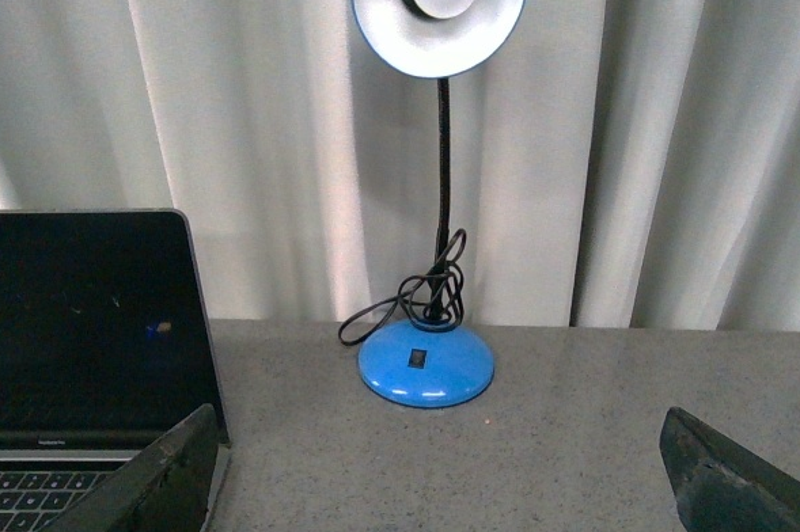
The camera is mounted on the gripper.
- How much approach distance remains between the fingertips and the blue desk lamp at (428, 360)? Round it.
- About 0.35 m
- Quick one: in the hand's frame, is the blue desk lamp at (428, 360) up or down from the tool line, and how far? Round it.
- Down 0.24 m
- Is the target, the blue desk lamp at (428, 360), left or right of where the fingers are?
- Right
